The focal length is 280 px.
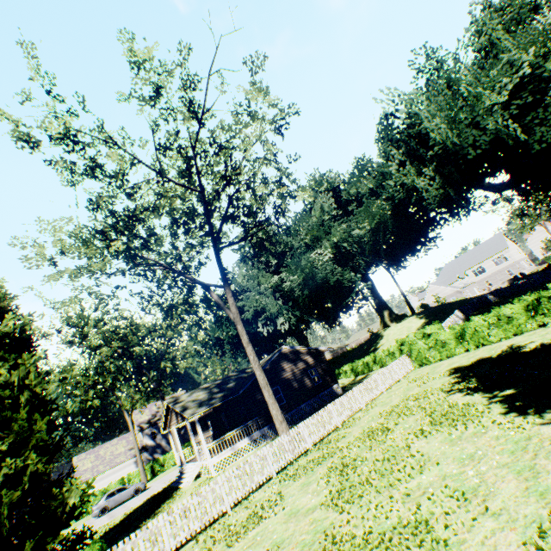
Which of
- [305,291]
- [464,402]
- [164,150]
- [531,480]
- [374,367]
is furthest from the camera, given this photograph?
[305,291]

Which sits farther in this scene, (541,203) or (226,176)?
(541,203)

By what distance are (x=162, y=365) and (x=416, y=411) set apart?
3530 centimetres

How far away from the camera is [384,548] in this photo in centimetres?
565

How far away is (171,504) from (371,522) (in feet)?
56.5

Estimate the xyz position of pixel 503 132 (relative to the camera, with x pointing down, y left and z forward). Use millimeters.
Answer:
(-8870, -14090, 17047)

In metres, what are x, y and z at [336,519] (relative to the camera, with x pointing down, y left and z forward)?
(6.62, -1.65, 7.47)

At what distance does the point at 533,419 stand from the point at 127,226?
58.4ft

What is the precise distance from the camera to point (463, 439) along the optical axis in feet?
27.2

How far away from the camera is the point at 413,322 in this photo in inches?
1674

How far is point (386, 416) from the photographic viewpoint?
14.0 metres

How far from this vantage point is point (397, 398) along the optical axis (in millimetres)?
16562

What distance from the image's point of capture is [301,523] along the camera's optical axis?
8.09 m

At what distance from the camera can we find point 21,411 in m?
13.5

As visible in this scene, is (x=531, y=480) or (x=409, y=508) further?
(x=409, y=508)

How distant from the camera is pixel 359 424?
14992mm

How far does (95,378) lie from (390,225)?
1837 inches

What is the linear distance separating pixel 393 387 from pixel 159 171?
20.8 meters

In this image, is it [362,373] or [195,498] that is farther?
[362,373]

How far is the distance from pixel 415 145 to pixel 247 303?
25513mm

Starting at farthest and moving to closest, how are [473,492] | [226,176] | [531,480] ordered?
[226,176] > [473,492] > [531,480]

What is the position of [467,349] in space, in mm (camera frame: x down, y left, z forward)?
(5427, -14023, 20078)

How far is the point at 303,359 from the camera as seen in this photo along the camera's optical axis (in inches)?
1144
